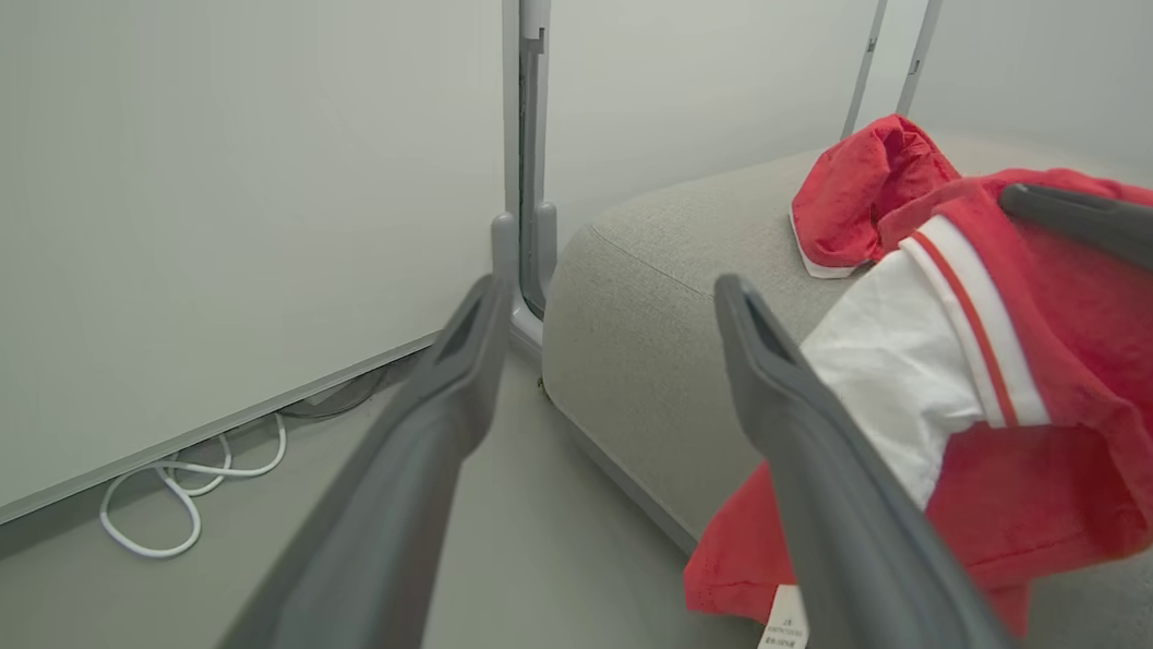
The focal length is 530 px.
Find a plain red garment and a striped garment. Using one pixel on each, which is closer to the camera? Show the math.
Plain red garment: at (861, 180), depth ≈ 40.6 cm
Striped garment: at (1078, 388), depth ≈ 15.2 cm
Depths: 15.2 < 40.6
Answer: striped garment
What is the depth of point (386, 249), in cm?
68.3
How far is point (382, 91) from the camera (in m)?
0.604
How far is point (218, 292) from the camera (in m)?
0.559
